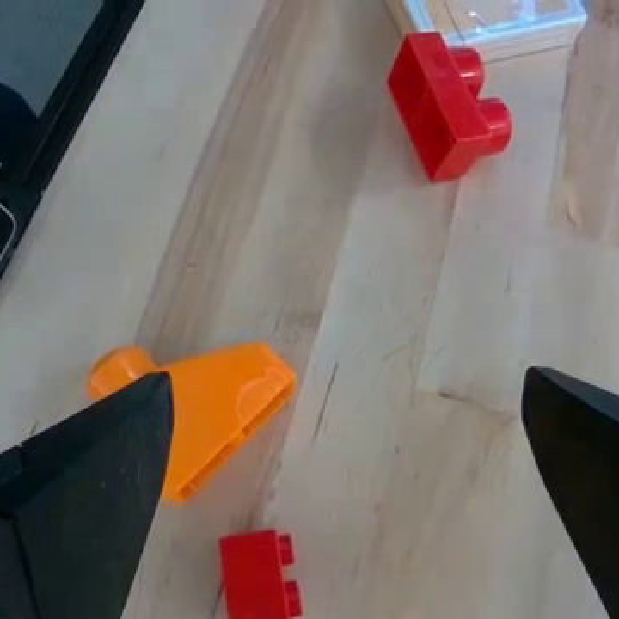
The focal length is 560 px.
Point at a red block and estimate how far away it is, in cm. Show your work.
Location: (458, 122)
Edge pixels: (414, 35), (476, 158)
Size in the image = √((476 − 414)² + (158 − 35)²) = 138 px
Physical size ≈ 6.5 cm
Distance from the camera = focal length × physical size / size in the image = 560 × 6.5 / 138 = 26.4 cm
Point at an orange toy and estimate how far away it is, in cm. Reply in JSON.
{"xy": [232, 384], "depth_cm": 20.2}
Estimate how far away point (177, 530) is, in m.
0.214
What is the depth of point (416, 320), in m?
0.248
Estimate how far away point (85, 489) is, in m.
0.071
